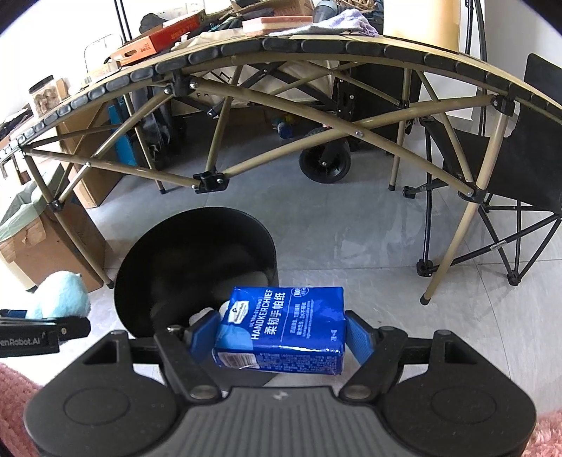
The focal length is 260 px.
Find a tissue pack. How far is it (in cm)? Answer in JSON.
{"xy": [281, 327], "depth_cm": 12.4}
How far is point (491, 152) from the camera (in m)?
0.247
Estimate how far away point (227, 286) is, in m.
0.500
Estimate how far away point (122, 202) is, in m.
0.898
